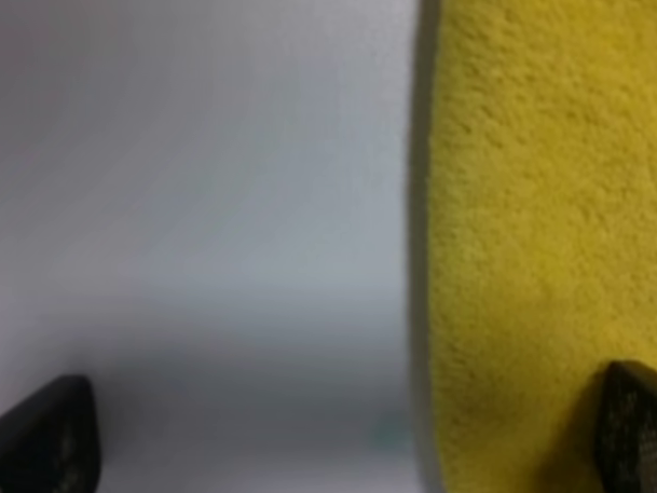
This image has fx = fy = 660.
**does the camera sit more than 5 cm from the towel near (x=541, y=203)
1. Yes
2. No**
1

